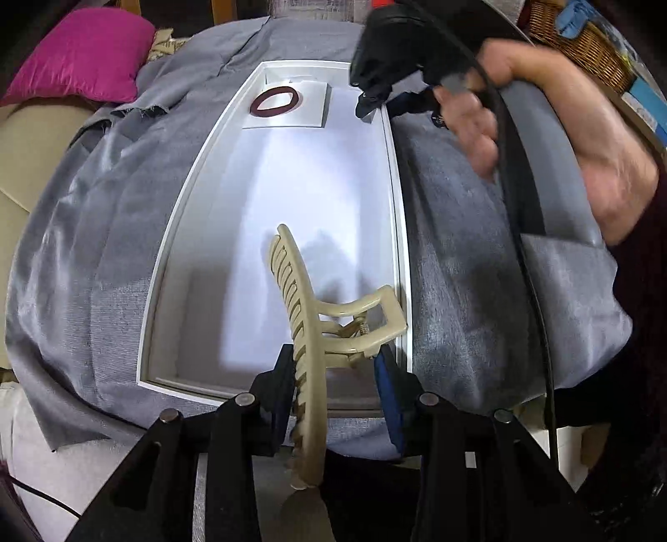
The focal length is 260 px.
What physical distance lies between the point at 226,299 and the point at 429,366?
12.7 cm

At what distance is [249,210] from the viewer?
17.2 cm

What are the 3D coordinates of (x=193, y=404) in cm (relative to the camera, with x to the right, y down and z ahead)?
(-9.3, 7.8, 13.8)

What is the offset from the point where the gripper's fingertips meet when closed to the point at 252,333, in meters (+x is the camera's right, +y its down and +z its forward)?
(-0.047, -0.007, 0.011)

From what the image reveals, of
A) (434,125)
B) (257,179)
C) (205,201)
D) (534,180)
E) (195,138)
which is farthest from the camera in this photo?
(434,125)

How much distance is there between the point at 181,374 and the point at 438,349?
0.152m

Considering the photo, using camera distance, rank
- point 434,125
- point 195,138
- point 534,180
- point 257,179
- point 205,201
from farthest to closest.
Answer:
point 434,125 > point 195,138 > point 257,179 > point 205,201 > point 534,180

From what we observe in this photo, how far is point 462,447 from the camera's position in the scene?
0.177 feet

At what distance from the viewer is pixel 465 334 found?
14.7 cm

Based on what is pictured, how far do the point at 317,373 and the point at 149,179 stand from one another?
0.842 feet

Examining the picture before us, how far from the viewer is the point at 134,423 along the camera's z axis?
0.454ft

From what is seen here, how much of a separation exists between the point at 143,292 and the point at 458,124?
0.774 ft

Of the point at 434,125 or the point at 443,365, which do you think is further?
the point at 434,125

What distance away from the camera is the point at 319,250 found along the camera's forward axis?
0.541 ft

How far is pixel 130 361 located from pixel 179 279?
8.6cm

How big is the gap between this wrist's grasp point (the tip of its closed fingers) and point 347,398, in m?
0.028

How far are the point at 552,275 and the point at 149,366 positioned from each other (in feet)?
0.985

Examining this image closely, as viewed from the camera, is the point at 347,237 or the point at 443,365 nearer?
the point at 443,365

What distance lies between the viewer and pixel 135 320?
0.488 ft

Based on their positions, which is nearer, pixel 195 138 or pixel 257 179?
pixel 257 179

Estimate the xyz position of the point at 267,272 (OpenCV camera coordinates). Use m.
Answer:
(-0.041, -0.008, 0.156)

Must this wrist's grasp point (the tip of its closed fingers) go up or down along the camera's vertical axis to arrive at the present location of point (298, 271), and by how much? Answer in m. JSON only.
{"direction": "up", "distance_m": 0.041}

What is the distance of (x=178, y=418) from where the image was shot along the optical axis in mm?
65

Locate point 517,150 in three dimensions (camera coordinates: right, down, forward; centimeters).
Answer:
(7.7, -5.7, 7.5)

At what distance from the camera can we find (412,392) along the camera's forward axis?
83 mm

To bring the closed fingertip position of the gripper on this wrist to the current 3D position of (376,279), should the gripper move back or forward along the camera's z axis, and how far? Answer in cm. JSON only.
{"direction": "forward", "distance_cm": 2.8}

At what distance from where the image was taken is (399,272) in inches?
5.14
